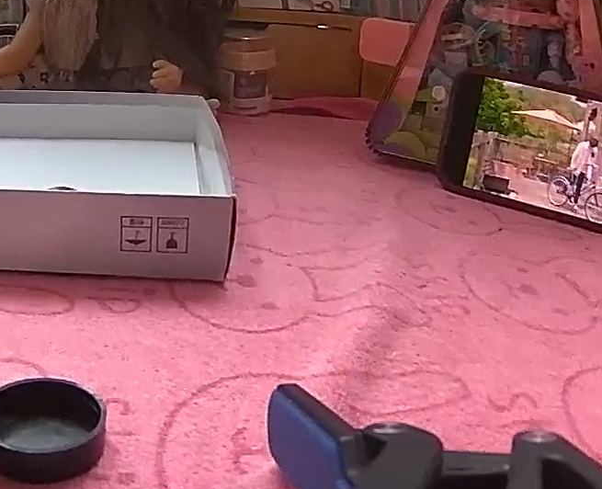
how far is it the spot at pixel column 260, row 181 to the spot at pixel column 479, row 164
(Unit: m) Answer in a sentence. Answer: They're about 0.140 m apart.
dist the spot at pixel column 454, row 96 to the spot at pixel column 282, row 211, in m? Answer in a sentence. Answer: It comes to 0.154 m.
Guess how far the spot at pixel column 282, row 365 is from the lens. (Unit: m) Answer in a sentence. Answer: The camera is 0.222 m from the spot at pixel column 282, row 365.
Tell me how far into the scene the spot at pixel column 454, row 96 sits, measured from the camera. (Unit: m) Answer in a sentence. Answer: I'd say 0.433 m.
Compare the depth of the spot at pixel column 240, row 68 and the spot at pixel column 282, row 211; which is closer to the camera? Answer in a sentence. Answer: The closer one is the spot at pixel column 282, row 211.
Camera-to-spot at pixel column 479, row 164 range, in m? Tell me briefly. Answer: About 0.425 m.
